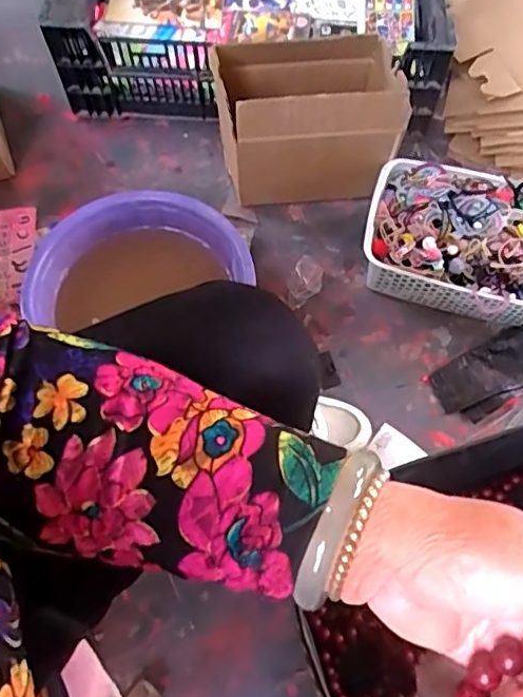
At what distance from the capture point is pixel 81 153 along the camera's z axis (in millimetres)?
1041

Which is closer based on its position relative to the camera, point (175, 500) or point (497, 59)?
point (175, 500)

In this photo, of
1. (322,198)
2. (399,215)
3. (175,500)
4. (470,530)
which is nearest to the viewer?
(470,530)

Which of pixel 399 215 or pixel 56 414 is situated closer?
pixel 56 414

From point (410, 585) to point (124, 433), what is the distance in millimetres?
141

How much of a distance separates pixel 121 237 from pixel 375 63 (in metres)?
0.437

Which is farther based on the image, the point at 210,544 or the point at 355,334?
the point at 355,334

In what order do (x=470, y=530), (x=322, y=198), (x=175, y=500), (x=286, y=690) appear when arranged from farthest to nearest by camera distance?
(x=322, y=198) > (x=286, y=690) > (x=175, y=500) > (x=470, y=530)

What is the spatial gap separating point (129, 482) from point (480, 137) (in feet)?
2.863

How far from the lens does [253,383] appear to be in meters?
0.380

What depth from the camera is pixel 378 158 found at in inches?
33.17

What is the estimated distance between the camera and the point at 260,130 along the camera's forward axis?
77.6cm

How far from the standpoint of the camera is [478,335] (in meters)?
0.860

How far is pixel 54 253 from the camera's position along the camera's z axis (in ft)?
2.687

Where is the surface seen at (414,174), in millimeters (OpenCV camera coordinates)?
(224, -254, 858)

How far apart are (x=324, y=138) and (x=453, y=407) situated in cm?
40.5

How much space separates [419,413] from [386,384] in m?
0.059

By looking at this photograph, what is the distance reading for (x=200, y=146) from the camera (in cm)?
100.3

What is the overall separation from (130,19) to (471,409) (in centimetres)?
85.1

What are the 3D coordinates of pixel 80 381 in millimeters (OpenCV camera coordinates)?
(-86, 15, 291)

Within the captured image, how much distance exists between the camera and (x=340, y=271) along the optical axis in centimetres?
90.6

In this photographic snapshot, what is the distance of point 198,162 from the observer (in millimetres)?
976

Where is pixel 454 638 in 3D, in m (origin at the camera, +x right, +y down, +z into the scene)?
(0.087, 0.130, 0.274)
